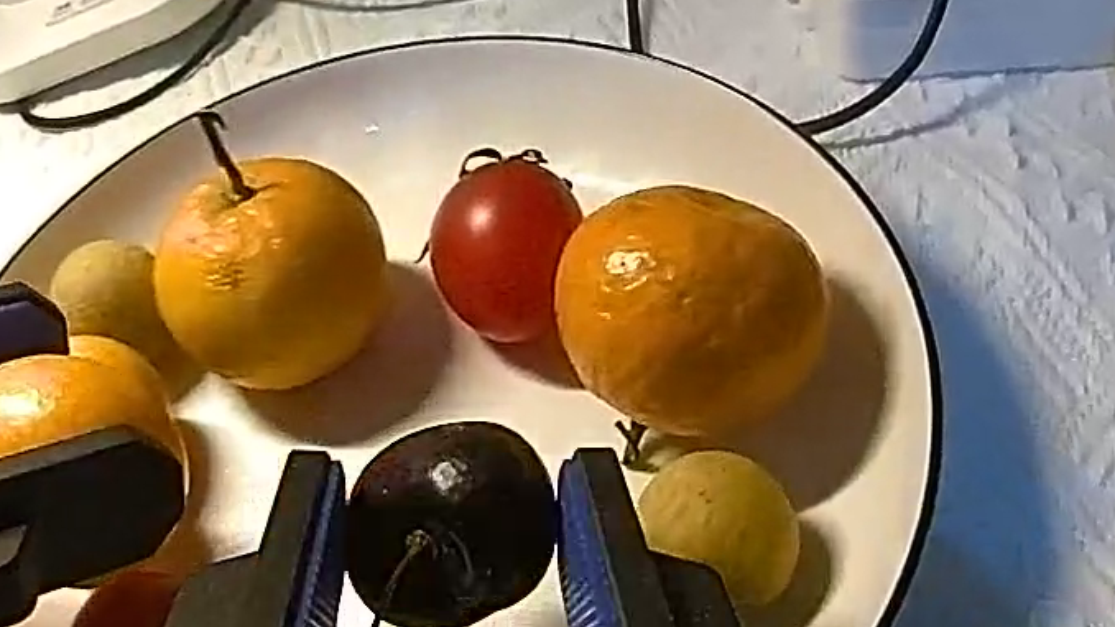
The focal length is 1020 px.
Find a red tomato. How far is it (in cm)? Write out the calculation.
Location: (505, 252)
Endpoints: (478, 334), (524, 152)
Apparent size = √((524 − 478)² + (334 − 152)²) = 188 px
Real size ≈ 3.3 cm
Distance from the camera = focal length × real size ÷ apparent size = 1020 × 3.3 ÷ 188 = 17.9 cm
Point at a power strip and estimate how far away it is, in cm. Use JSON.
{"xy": [1028, 12], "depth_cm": 20.5}
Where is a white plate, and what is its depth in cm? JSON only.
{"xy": [809, 175], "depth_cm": 17.0}
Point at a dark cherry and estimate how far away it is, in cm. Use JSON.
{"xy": [451, 529], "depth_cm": 11.8}
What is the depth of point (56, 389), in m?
0.148
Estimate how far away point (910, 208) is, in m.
0.193
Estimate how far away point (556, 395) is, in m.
0.176
